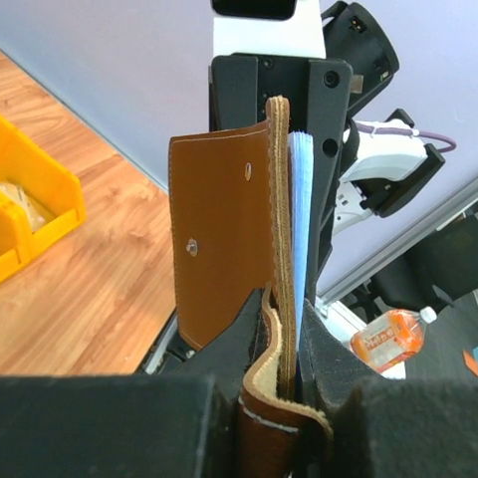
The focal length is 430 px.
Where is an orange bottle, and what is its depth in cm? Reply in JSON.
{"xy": [388, 341], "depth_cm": 90.9}
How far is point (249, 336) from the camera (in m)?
0.100
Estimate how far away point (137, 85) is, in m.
0.858
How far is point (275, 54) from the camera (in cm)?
20.7
